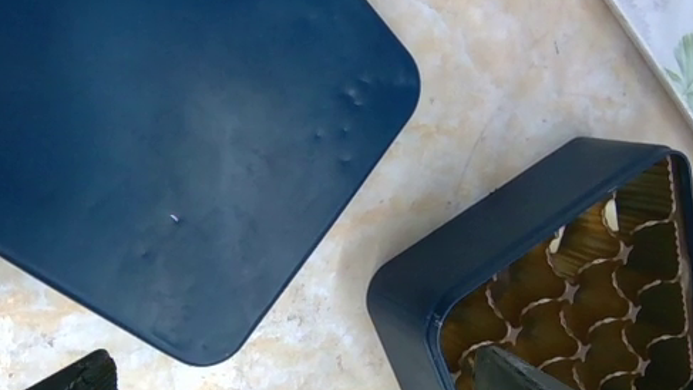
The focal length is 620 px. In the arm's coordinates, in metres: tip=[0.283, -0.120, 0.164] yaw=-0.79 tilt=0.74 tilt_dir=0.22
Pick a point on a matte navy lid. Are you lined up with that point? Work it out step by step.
Matte navy lid: pixel (131, 104)
Going straight down, the gripper lands at: (154, 253)
Gap right in the picture ≈ -0.007 m
Gap up in the picture ≈ 0.062 m
Picture right, in the arm's axes = (cos(yaw), sin(yaw)) = (cos(-0.79), sin(-0.79)) = (0.704, -0.710)
Picture up, in the arm's axes = (-sin(yaw), cos(yaw)) = (0.710, 0.704)
Move = gap right × picture right + gap up × picture up = -0.007 × (0.704, -0.710) + 0.062 × (0.710, 0.704) = (0.039, 0.049) m
Goal = tip + move = (0.283, -0.120) + (0.039, 0.049) = (0.322, -0.071) m
Length of the move = √(0.039² + 0.049²) = 0.063 m
Lined up (within 0.02 m)? 0.063 ≥ 0.02, so no
